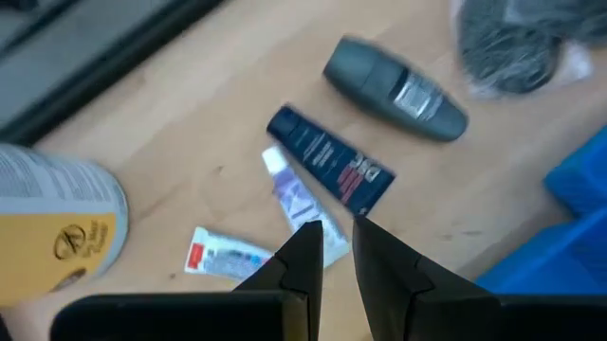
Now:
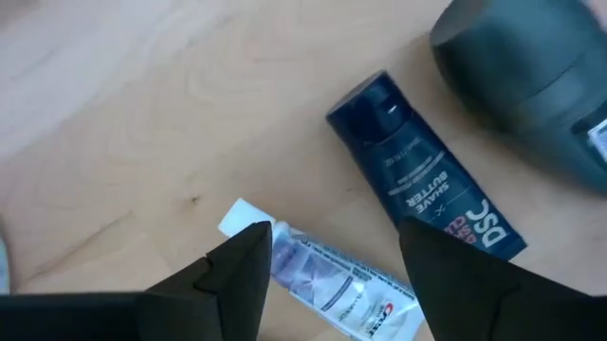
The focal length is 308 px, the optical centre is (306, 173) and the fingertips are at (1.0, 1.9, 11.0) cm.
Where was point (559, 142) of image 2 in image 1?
[385, 111]
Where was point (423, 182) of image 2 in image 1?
[317, 150]
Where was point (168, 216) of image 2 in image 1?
[207, 179]
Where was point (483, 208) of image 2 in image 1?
[359, 158]
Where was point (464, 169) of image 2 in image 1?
[341, 140]
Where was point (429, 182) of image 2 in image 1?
[320, 150]
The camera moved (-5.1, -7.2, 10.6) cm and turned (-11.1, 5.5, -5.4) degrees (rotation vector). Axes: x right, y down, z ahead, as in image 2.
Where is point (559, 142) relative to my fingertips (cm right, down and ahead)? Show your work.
In image 1: (385, 111)
Lens distortion: small
With the camera's turn undone = (385, 111) rotated by (11.1, -5.5, 5.4) degrees = (366, 55)
Shift in x = 366 − 559 = -193 px
Pixels from centre = 366 − 306 = 60 px
Depth = (focal length × move right − pixels from centre × move ahead) ÷ shift = (308 × (-5.1) − 60 × 10.6) ÷ (-193) = (-1570.8 − 636) ÷ (-193) = -2206.8 ÷ (-193) = 11.4 cm
Right of the camera ≈ 9.5 cm
Down from the camera ≈ -1.2 cm
From the fingertips = (right, down, depth) − fingertips = (9.5, -1.2, 11.4) − (1.0, 1.9, 11.0) = (8.5, -3.1, 0.4) cm
Would the fingertips close on that exact spot? no
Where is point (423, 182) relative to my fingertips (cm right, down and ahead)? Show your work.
In image 1: (317, 150)
Lens distortion: small
With the camera's turn undone = (317, 150) rotated by (11.1, -5.5, 5.4) degrees = (292, 88)
Shift in x = 292 − 423 = -131 px
Pixels from centre = 292 − 306 = -14 px
Depth = (focal length × move right − pixels from centre × move ahead) ÷ shift = (308 × (-5.1) − (-14) × 10.6) ÷ (-131) = (-1570.8 − (-148.4)) ÷ (-131) = -1422.4 ÷ (-131) = 10.9 cm
Right of the camera = (x − centre x) × depth ÷ focal length = (423 − 306) × 10.9 ÷ 308 = 4.1 cm
Down from the camera = (y − centre y) × depth ÷ focal length = (182 − 173) × 10.9 ÷ 308 = 0.3 cm
From the fingertips = (right, down, depth) − fingertips = (4.1, 0.3, 10.9) − (1.0, 1.9, 11.0) = (3.1, -1.6, -0.1) cm
Would the fingertips close on that exact spot? maybe
